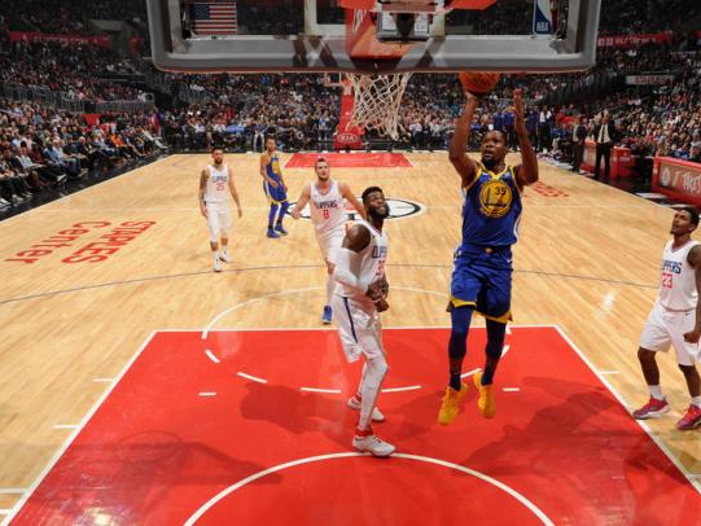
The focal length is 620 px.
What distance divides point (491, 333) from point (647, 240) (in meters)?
7.49

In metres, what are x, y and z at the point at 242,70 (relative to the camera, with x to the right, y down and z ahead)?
(-0.63, -1.12, 3.62)

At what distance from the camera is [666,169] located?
583 inches

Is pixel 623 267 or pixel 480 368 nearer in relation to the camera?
pixel 480 368

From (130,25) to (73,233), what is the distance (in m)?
30.6

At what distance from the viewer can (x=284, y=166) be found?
2018 cm

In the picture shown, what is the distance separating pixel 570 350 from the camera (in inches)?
242

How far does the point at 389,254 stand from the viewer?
9.75 m

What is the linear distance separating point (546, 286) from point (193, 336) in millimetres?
4579

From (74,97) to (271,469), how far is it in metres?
26.5

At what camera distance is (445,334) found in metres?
6.52

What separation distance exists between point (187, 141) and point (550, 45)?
24.3 m

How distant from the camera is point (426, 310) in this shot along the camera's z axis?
7.33 metres

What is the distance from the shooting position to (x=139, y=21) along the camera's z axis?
37822 mm

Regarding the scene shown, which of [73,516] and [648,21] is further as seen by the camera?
[648,21]

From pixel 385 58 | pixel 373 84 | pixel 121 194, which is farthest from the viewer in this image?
pixel 121 194

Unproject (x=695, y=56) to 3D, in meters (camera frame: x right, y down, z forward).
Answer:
(15.85, -9.51, 28.44)

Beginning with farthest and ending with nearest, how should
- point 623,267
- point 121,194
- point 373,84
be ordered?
point 121,194 > point 373,84 > point 623,267

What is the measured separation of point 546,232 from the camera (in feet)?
37.1

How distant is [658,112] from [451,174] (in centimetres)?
1035

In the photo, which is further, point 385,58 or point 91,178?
point 91,178

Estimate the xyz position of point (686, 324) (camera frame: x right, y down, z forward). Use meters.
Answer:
(2.46, 0.45, 4.52)

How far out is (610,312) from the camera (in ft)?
23.7
